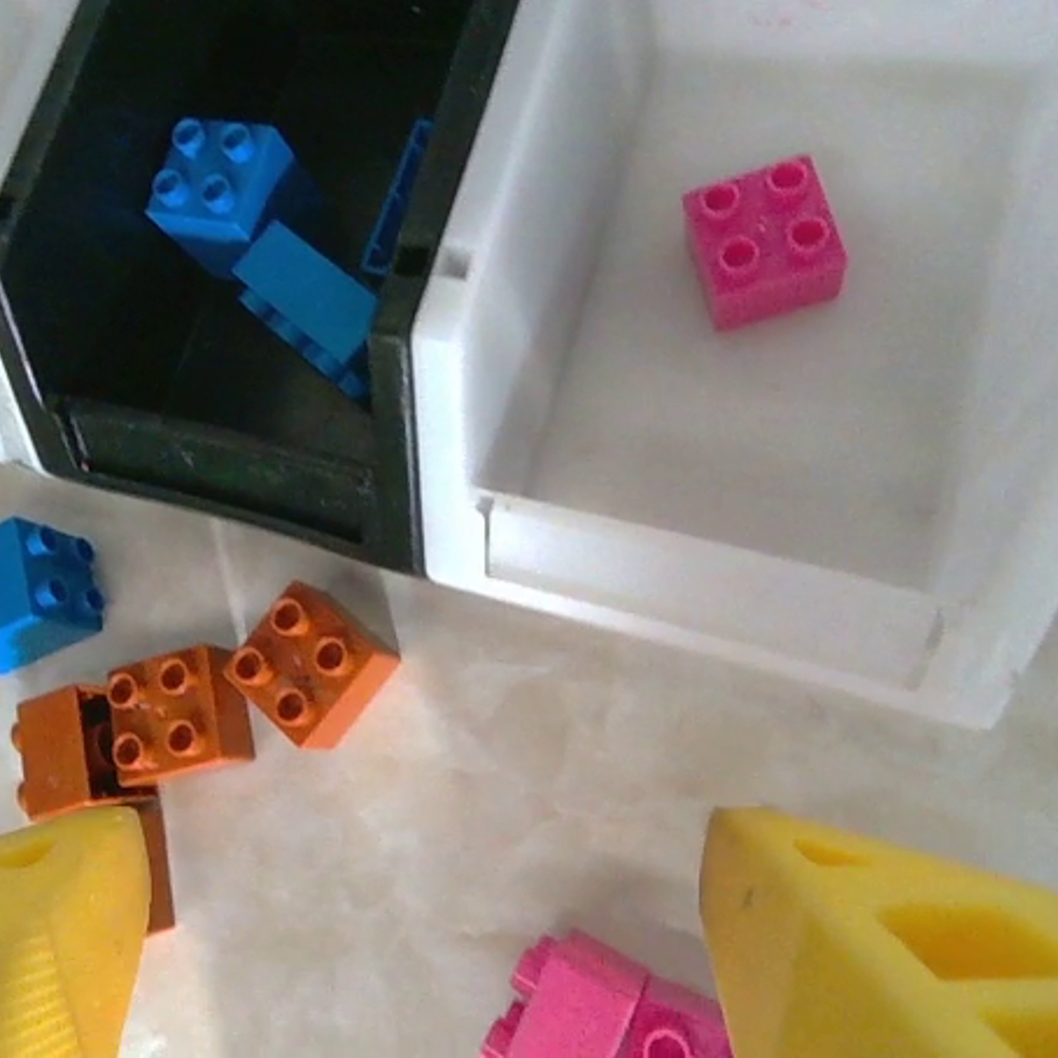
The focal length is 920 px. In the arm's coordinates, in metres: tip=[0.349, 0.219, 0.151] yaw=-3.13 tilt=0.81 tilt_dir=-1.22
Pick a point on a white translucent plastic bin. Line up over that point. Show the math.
White translucent plastic bin: at (856, 492)
Where the gripper would land: (617, 819)
Error right in the picture ~ 0.063 m
Error up in the picture ~ 0.074 m
Picture right, in the arm's axes = (cos(yaw), sin(yaw)) = (cos(-3.13), sin(-3.13)) = (-1.000, -0.012)
Picture up, in the arm's axes = (-sin(yaw), cos(yaw)) = (0.012, -1.000)
Move = error right * picture right + error up * picture up = 0.063 * (-1.000, -0.012) + 0.074 * (0.012, -1.000) = (-0.062, -0.075) m
New position = tip + move = (0.349, 0.219) + (-0.062, -0.075) = (0.287, 0.144) m
Distance to move = sqrt((-0.062)**2 + (-0.075)**2) = 0.097 m
Lined up already (within 0.02 m)? 0.097 >= 0.02, so no
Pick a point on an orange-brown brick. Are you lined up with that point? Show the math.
Orange-brown brick: at (308, 667)
Where the gripper would land: (617, 819)
Error right in the picture ~ -0.073 m
Error up in the picture ~ 0.037 m
Picture right, in the arm's axes = (cos(yaw), sin(yaw)) = (cos(-3.13), sin(-3.13)) = (-1.000, -0.012)
Picture up, in the arm's axes = (-sin(yaw), cos(yaw)) = (0.012, -1.000)
Move = error right * picture right + error up * picture up = -0.073 * (-1.000, -0.012) + 0.037 * (0.012, -1.000) = (0.073, -0.036) m
New position = tip + move = (0.349, 0.219) + (0.073, -0.036) = (0.422, 0.183) m
Distance to move = sqrt(0.073**2 + (-0.036)**2) = 0.081 m
Lined up (within 0.02 m)? 0.081 >= 0.02, so no
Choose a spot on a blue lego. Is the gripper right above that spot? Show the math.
Blue lego: at (8, 597)
Where the gripper would land: (617, 819)
Error right in the picture ~ -0.158 m
Error up in the picture ~ 0.059 m
Picture right, in the arm's axes = (cos(yaw), sin(yaw)) = (cos(-3.13), sin(-3.13)) = (-1.000, -0.012)
Picture up, in the arm's axes = (-sin(yaw), cos(yaw)) = (0.012, -1.000)
Move = error right * picture right + error up * picture up = -0.158 * (-1.000, -0.012) + 0.059 * (0.012, -1.000) = (0.159, -0.057) m
New position = tip + move = (0.349, 0.219) + (0.159, -0.057) = (0.508, 0.162) m
Distance to move = sqrt(0.159**2 + (-0.057)**2) = 0.169 m
Lined up (within 0.02 m)? 0.169 >= 0.02, so no
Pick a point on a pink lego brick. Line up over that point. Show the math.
Pink lego brick: at (770, 255)
Where the gripper would land: (617, 819)
Error right in the picture ~ 0.049 m
Error up in the picture ~ 0.128 m
Picture right, in the arm's axes = (cos(yaw), sin(yaw)) = (cos(-3.13), sin(-3.13)) = (-1.000, -0.012)
Picture up, in the arm's axes = (-sin(yaw), cos(yaw)) = (0.012, -1.000)
Move = error right * picture right + error up * picture up = 0.049 * (-1.000, -0.012) + 0.128 * (0.012, -1.000) = (-0.047, -0.129) m
New position = tip + move = (0.349, 0.219) + (-0.047, -0.129) = (0.302, 0.090) m
Distance to move = sqrt((-0.047)**2 + (-0.129)**2) = 0.137 m
Lined up already (within 0.02 m)? 0.137 >= 0.02, so no
